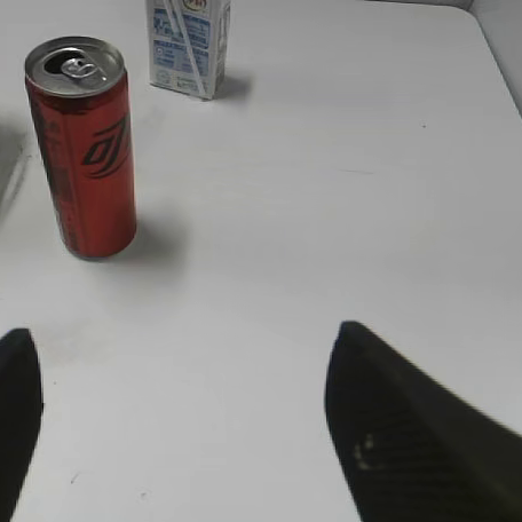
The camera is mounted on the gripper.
Length of the cola (longest side)? [centimetres] Format: JSON
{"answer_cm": 14.0}
Can you estimate how wide the cola actually is? [centimetres] Format: JSON
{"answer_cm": 5.1}
